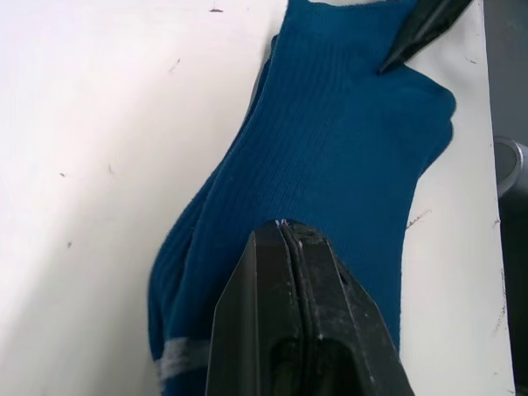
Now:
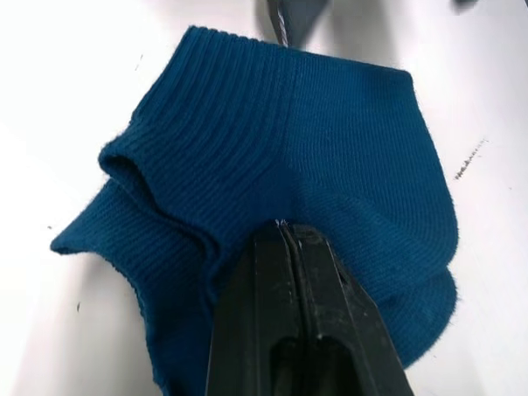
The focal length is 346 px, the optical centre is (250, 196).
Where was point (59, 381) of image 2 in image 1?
[36, 303]
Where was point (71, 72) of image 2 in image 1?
[115, 58]
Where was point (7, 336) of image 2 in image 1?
[2, 255]
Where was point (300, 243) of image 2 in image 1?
on the gripper
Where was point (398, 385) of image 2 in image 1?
on the gripper
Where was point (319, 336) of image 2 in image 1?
on the gripper
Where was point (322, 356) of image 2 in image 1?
on the gripper
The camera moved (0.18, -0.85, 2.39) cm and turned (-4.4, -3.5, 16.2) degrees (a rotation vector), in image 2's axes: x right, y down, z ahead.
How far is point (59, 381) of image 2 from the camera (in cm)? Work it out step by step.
In image 1: (36, 303)
Lens distortion: small
With the camera's turn undone = (36, 303) rotated by (4.4, 3.5, -16.2) degrees = (101, 321)
Disparity in y = 321 − 381 = -60 px
Pixels from centre = 321 − 196 = 125 px
Depth = (focal length × move down − pixels from centre × move ahead) / disparity = (346 × (-0.85) − 125 × 2.39) / (-60) = (-294.1 − 298.75) / (-60) = -592.85 / (-60) = 9.9 cm
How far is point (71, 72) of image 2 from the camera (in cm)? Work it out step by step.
In image 1: (115, 58)
Lens distortion: small
With the camera's turn undone = (115, 58) rotated by (4.4, 3.5, -16.2) degrees = (98, 72)
Disparity in x = 98 − 71 = 27 px
Pixels from centre = 98 − 250 = -152 px
Depth = (focal length × move right − pixels from centre × move ahead) / disparity = (346 × 0.18 − (-152) × 2.39) / 27 = (62.28 − (-363.28)) / 27 = 425.56 / 27 = 15.8 cm
